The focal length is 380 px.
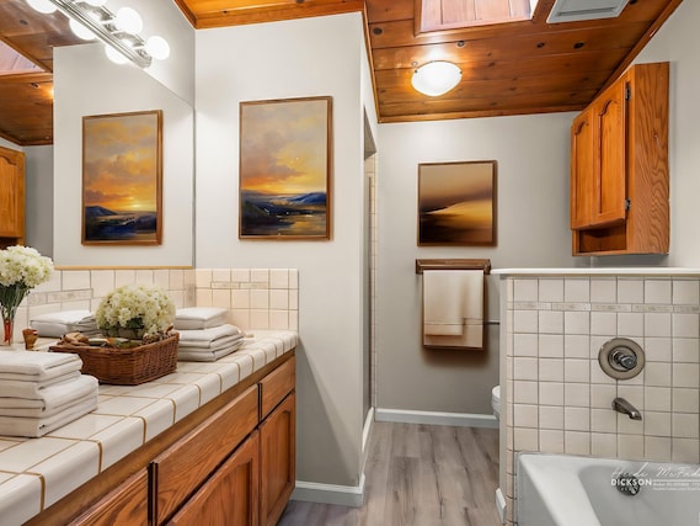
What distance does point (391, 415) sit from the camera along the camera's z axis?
286 centimetres

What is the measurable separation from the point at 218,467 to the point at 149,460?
331 mm

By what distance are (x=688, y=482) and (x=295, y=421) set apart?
1.56 metres

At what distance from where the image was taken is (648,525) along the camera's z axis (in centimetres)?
135

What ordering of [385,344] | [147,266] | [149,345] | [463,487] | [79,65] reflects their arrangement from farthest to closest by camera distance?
[385,344] → [463,487] → [147,266] → [79,65] → [149,345]

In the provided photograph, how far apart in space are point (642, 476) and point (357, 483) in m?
1.18

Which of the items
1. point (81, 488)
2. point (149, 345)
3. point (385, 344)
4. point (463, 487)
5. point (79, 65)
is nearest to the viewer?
point (81, 488)

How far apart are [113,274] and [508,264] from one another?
2.40 meters

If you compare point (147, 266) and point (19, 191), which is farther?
point (147, 266)

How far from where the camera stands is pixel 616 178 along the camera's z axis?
1951 millimetres

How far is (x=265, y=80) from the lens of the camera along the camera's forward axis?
1929 mm

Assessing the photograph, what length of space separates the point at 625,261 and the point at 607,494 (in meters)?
1.37

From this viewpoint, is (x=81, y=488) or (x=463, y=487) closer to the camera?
(x=81, y=488)

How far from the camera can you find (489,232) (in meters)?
2.74

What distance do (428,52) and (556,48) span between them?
690 millimetres

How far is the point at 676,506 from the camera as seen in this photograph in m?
1.33

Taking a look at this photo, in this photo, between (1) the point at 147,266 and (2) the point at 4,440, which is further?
(1) the point at 147,266

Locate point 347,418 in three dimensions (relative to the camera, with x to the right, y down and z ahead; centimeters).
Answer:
(-1, 75, 185)

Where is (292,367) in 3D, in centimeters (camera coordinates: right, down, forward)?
(-27, 49, 180)

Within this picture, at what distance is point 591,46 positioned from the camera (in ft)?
6.74

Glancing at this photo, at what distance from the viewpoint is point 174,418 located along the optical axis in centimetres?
89

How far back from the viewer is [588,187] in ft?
7.51

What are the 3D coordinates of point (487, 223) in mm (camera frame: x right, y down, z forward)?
(995, -284, 2749)
